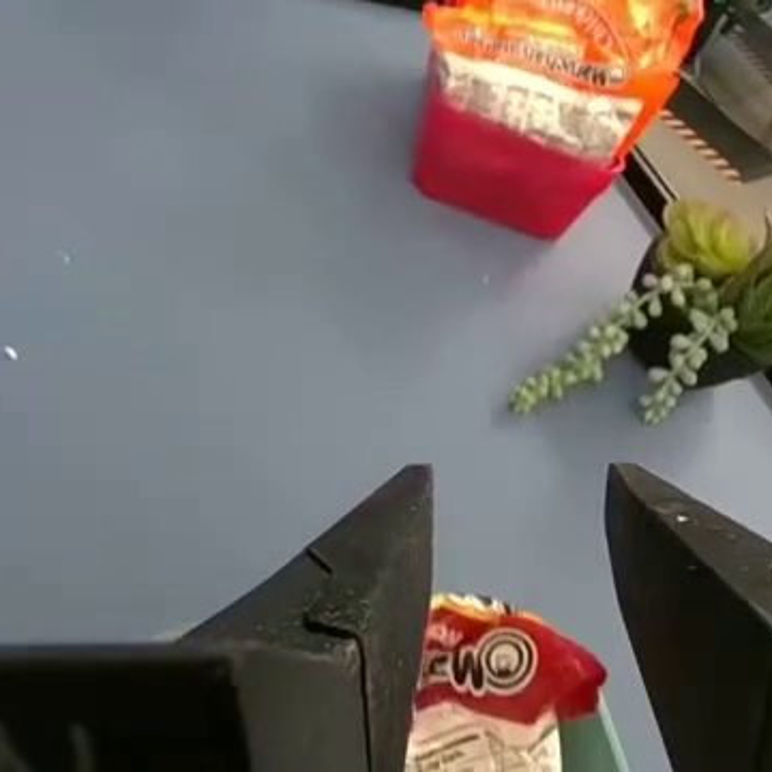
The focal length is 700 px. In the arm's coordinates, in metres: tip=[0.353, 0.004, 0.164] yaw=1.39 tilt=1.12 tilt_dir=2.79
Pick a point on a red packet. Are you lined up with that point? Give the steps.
Red packet: at (485, 670)
Where the gripper would land if lowered vertically: (325, 761)
Gap right in the image ≈ 0.019 m
Gap up in the image ≈ 0.000 m
Image right, in the arm's axes = (cos(yaw), sin(yaw)) = (cos(1.39), sin(1.39)) = (0.180, 0.984)
Image up, in the arm's axes = (-sin(yaw), cos(yaw)) = (-0.984, 0.180)
Move = gap right × image right + gap up × image up = 0.019 × (0.180, 0.984) + 0.000 × (-0.984, 0.180) = (0.003, 0.019) m
Goal = tip + move = (0.353, 0.004) + (0.003, 0.019) = (0.356, 0.023) m
Distance to move = √(0.003² + 0.019²) = 0.019 m
Lined up (within 0.02 m)? 0.019 < 0.02, so yes
